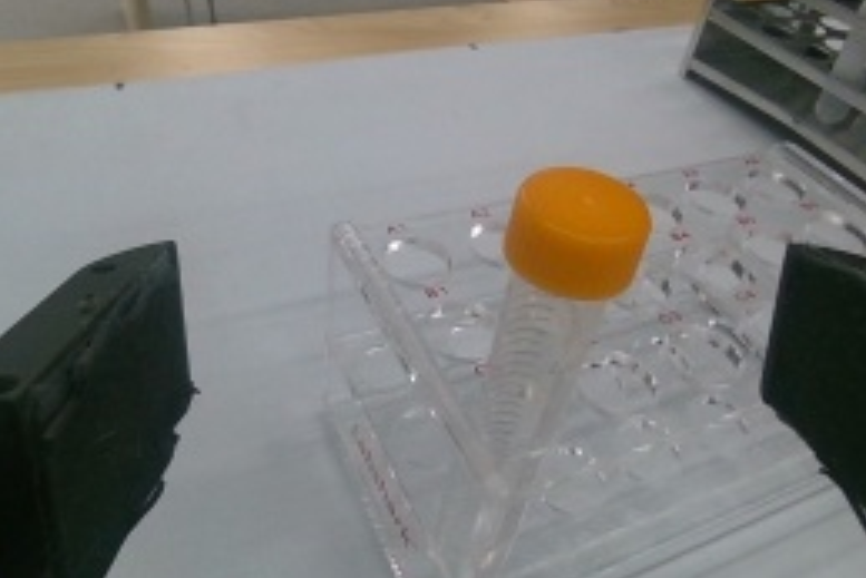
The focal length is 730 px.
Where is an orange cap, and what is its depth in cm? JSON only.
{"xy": [580, 222], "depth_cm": 10.7}
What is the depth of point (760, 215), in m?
0.20
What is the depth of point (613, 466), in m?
0.16
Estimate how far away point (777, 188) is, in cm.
21.6
